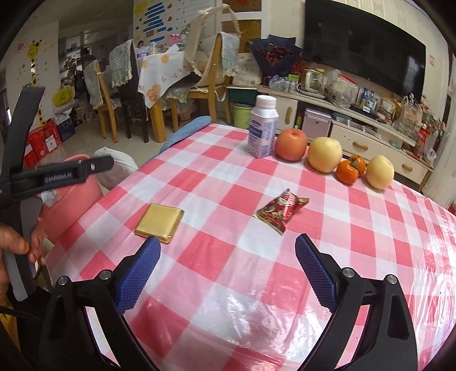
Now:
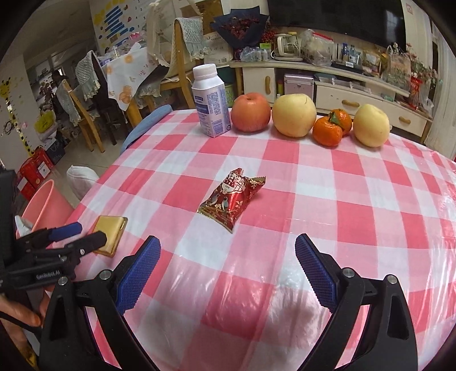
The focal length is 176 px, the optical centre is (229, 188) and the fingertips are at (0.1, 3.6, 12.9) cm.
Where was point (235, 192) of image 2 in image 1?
[289, 205]
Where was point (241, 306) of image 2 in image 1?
[290, 289]
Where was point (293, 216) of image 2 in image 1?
[322, 229]
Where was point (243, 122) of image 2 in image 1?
[286, 152]
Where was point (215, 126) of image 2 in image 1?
[262, 149]
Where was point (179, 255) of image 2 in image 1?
[241, 248]
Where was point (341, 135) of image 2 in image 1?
[357, 177]
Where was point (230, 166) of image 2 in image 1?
[276, 185]
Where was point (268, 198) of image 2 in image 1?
[306, 214]
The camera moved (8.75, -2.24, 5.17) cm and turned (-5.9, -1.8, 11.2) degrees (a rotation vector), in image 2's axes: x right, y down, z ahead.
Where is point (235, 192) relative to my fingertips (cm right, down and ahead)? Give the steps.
In image 1: (289, 205)
Lens distortion: small
Without the rotation = (289, 205) rotated by (5.9, 1.8, -11.2) degrees = (296, 174)
Parallax in x = 296 - 235 = 61 px
Pixels from centre = 296 - 229 = 67 px
Depth = (focal length × move right - pixels from centre × move ahead) / parallax = (176 × 8.75 - 67 × 5.17) / 61 = (1540 - 346.39) / 61 = 1193.61 / 61 = 19.6 cm
Right of the camera = (x - centre x) × depth / focal length = (235 - 229) × 19.6 / 176 = 0.7 cm
Down from the camera = (y - centre y) × depth / focal length = (192 - 188) × 19.6 / 176 = 0.4 cm
Offset = (right, down, depth) - fingertips = (0.7, 0.4, 19.6) - (0.1, 3.6, 12.9) = (0.6, -3.2, 6.7) cm
Between the fingers? no
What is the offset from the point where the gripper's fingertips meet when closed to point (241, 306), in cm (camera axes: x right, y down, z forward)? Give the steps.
In image 1: (290, 289)
Lens distortion: too large to triangulate
Depth ≈ 13.1 cm
Right of the camera ≈ 1.1 cm
Down from the camera ≈ 10.5 cm
Offset = (right, down, depth) - fingertips = (1.1, 10.5, 13.1) - (0.1, 3.6, 12.9) = (1.0, 6.9, 0.2) cm
Between the fingers? no
